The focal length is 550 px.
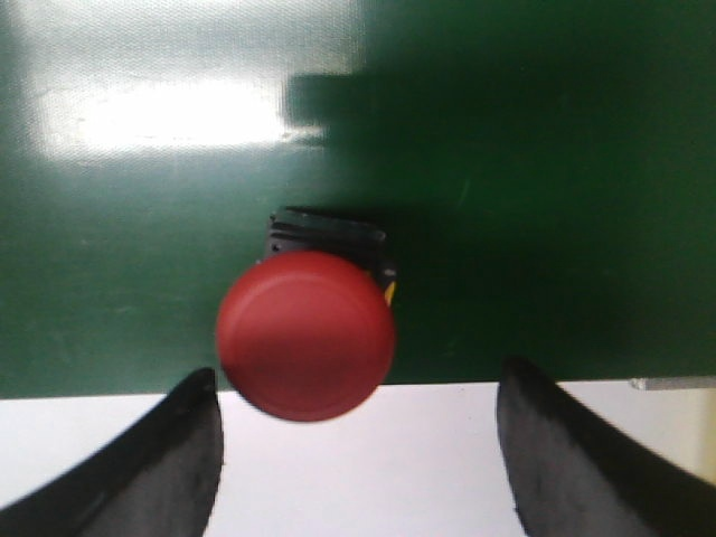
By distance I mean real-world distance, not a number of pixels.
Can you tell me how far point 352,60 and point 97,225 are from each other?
0.099 meters

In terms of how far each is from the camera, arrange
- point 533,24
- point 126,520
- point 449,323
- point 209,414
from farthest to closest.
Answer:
point 449,323 > point 533,24 > point 209,414 > point 126,520

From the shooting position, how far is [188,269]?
0.616ft

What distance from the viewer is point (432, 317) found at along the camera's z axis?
194mm

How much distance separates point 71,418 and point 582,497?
10.75 inches

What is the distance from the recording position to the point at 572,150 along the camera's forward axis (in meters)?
0.181

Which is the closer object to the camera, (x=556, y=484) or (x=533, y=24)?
(x=556, y=484)

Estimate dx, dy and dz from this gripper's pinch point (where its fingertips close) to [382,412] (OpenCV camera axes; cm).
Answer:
(1.1, 4.8, 16.6)

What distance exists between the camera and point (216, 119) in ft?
0.580

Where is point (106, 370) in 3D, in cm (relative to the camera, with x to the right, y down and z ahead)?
(-8.8, 4.1, 19.7)

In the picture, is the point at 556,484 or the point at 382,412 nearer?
the point at 556,484

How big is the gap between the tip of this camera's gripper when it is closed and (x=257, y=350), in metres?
0.026

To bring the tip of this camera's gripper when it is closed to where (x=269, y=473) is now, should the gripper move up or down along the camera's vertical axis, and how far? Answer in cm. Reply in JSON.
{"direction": "down", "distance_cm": 8.2}

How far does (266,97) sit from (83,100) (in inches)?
2.26

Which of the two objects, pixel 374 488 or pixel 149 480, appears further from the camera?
pixel 374 488

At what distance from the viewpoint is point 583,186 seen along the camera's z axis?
0.604 ft

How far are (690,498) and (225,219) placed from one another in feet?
0.492

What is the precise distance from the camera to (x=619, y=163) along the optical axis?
0.182 meters

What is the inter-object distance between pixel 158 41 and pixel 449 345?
138 millimetres

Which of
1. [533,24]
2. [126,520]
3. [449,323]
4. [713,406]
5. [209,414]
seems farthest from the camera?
[713,406]

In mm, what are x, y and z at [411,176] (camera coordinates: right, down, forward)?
(19, -26, 182)

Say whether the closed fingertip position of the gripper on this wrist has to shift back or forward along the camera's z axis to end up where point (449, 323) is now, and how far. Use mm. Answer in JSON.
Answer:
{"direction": "forward", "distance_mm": 78}

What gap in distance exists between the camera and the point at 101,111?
17.6 centimetres

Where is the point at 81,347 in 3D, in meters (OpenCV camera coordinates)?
(-0.096, 0.032, 0.194)

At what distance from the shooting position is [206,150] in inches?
7.06

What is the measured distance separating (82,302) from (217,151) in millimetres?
71

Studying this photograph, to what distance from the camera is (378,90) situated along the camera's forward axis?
175 mm
